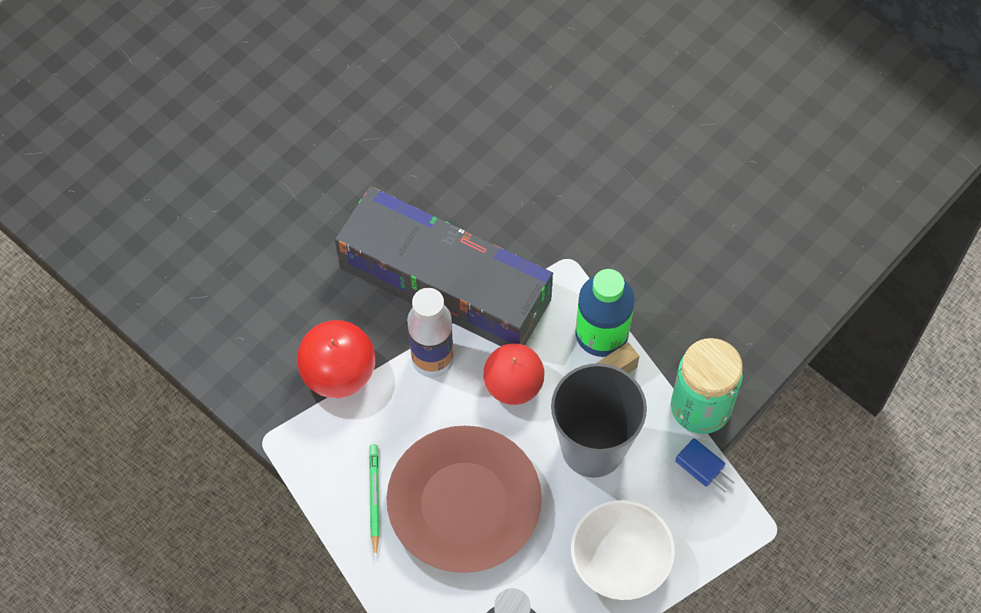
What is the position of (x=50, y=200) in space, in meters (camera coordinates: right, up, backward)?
(-0.472, 0.114, -1.826)

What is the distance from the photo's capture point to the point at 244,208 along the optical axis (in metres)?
1.821

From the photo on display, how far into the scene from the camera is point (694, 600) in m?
2.504

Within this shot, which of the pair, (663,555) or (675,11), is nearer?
(663,555)

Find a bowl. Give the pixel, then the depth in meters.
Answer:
(622,549), 1.650 meters

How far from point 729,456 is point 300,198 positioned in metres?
1.022

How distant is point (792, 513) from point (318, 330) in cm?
111.5

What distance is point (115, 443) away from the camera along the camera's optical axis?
2.614 m

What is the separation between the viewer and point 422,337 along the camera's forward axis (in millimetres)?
1651

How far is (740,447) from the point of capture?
260.8cm

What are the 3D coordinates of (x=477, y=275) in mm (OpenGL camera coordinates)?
(-13, 31, -1712)

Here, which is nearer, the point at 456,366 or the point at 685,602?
the point at 456,366

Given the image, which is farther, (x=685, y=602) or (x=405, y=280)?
(x=685, y=602)

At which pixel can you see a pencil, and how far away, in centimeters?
(374, 496), 167.0 centimeters

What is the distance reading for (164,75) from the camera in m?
1.895

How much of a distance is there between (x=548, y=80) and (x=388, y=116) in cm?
18.2

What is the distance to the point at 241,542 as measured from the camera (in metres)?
2.544

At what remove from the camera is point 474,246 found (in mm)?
1726

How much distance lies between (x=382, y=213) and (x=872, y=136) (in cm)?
54.7
